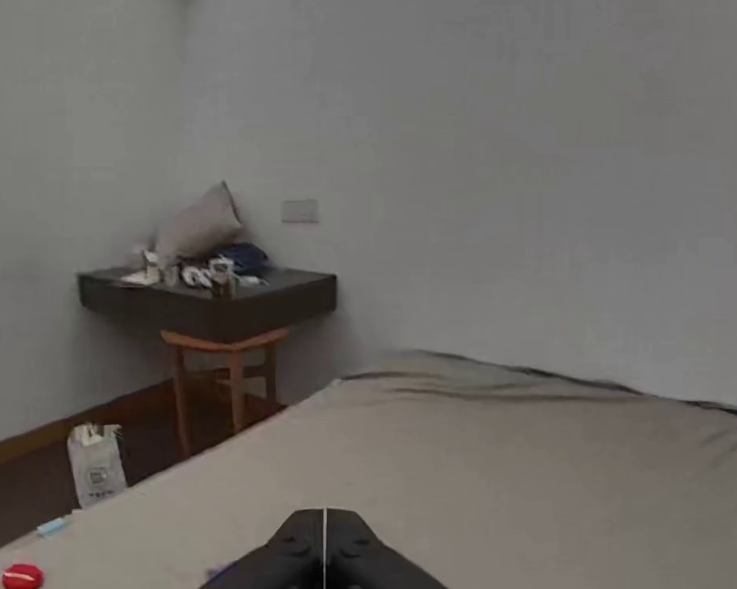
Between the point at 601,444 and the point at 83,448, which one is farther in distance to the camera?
the point at 83,448

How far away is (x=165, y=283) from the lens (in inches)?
56.60

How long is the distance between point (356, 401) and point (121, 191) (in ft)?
4.814

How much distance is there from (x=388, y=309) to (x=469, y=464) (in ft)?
2.824

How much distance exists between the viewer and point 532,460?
2.947 feet

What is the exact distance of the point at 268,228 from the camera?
1885 millimetres

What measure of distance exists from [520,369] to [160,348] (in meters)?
1.683

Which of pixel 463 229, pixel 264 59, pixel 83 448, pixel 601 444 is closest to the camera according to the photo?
pixel 601 444

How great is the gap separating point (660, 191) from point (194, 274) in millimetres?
1474

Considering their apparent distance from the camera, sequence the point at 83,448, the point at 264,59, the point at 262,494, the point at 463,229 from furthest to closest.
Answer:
1. the point at 264,59
2. the point at 463,229
3. the point at 83,448
4. the point at 262,494

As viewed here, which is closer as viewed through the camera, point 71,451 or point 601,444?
point 601,444

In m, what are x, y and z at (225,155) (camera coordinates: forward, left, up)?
(1.943, 0.643, 0.645)

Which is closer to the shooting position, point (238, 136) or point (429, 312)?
point (429, 312)

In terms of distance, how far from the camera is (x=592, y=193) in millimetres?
1272

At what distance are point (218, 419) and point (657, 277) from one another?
1904 millimetres

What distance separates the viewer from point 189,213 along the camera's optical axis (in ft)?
5.912

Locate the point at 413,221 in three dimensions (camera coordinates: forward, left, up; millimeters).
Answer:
(1576, -160, 259)

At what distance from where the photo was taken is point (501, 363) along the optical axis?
1.495 m

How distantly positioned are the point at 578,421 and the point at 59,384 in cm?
197.8

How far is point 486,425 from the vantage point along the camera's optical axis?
3.491 feet

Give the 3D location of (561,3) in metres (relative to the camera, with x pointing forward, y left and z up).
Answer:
(1.193, -0.640, 0.942)

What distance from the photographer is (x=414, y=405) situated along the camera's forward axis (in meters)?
1.161

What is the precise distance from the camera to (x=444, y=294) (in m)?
1.560
